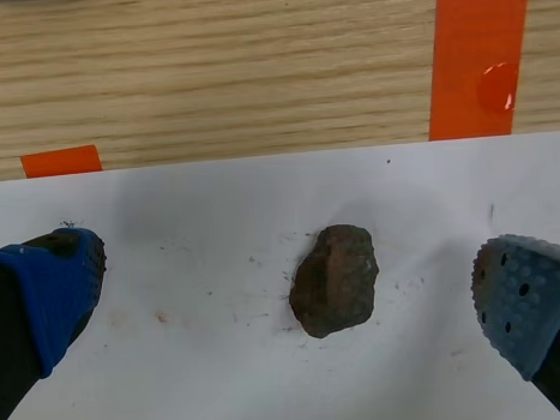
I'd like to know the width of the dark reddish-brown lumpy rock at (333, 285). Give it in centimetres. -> 2.0
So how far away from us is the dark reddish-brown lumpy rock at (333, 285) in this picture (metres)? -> 0.112
